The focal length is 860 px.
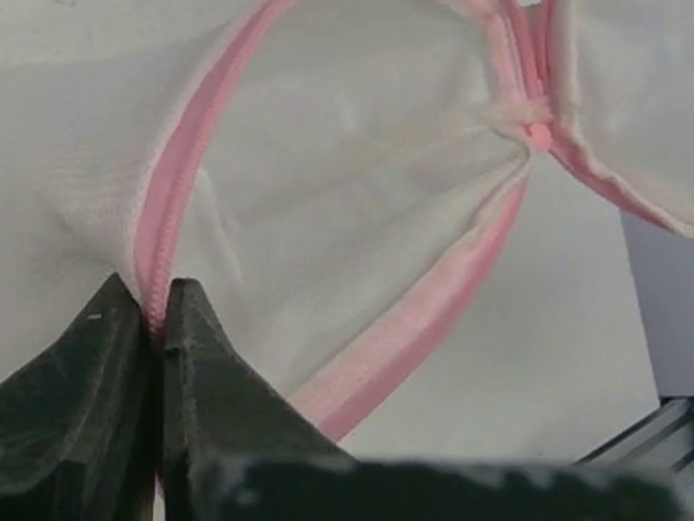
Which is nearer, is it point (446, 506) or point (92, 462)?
point (446, 506)

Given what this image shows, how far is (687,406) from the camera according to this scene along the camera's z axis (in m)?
0.779

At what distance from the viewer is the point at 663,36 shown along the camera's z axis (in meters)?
0.266

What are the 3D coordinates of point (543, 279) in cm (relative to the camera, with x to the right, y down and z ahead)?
(13.1, 1.1, 62.7)

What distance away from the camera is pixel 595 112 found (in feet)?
0.898

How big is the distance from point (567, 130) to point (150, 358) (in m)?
0.190

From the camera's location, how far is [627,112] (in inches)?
10.80

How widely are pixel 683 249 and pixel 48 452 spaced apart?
2.479ft

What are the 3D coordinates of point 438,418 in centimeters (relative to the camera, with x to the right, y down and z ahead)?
(4.8, 8.8, 51.0)

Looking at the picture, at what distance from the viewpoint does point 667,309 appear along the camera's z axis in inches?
30.95

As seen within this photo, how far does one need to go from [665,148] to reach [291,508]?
26.7 centimetres

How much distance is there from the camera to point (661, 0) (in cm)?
26.0

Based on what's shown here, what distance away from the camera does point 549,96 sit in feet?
0.891

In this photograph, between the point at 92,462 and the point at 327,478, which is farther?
the point at 92,462

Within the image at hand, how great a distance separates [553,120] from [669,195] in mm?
43

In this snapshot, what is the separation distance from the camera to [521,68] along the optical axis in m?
0.266
